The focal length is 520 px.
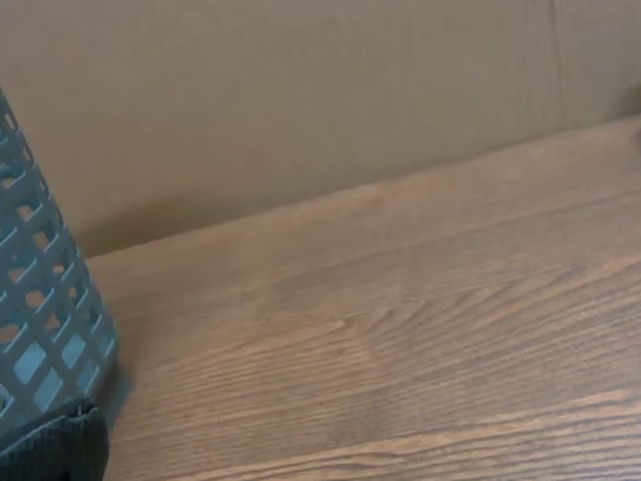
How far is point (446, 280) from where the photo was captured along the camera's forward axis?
1.338ft

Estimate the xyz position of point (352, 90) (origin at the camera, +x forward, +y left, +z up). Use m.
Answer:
(0.590, -0.038, 0.170)

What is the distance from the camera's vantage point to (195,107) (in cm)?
63.0

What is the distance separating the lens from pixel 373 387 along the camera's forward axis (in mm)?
338

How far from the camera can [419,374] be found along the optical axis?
33.1cm

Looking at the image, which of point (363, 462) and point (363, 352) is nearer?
point (363, 462)

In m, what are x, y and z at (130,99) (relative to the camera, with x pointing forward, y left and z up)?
(0.639, 0.222, 0.166)

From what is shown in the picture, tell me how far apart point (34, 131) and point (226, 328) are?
0.409m

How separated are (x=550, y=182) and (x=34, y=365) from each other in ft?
1.453

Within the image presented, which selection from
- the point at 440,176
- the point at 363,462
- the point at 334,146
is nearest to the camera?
the point at 363,462

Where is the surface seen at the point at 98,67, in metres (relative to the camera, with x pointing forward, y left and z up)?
(0.625, 0.253, 0.199)

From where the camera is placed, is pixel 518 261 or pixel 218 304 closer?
pixel 518 261

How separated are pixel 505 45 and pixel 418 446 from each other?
440 millimetres

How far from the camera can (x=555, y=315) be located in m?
0.333

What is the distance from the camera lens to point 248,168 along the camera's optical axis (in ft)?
2.150

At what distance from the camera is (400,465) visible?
0.279m

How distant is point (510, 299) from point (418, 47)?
0.321 metres

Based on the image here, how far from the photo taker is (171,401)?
39.7cm

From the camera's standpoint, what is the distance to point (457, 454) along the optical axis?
0.272 metres

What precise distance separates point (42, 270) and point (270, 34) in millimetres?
356

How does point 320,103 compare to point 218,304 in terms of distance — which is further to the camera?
point 320,103

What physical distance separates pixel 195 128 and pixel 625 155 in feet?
1.570

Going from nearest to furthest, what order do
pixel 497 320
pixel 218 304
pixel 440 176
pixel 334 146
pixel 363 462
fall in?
pixel 363 462
pixel 497 320
pixel 218 304
pixel 440 176
pixel 334 146
